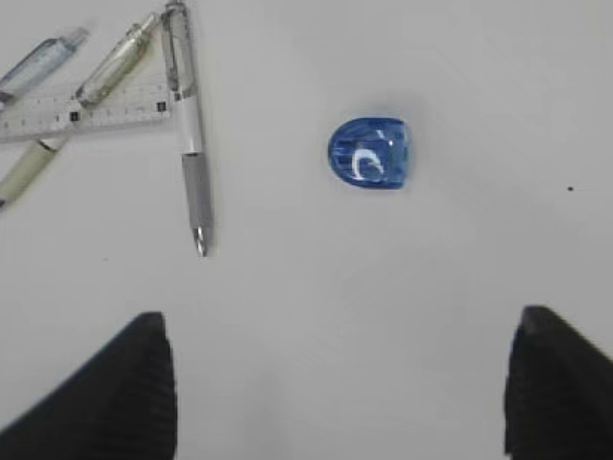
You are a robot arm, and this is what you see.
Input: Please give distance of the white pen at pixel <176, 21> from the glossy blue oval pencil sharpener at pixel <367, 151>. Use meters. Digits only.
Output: 0.13
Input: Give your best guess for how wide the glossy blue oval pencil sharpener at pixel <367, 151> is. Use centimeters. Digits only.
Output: 4
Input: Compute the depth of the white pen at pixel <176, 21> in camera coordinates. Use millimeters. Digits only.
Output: 400
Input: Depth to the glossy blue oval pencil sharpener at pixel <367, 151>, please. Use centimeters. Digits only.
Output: 37
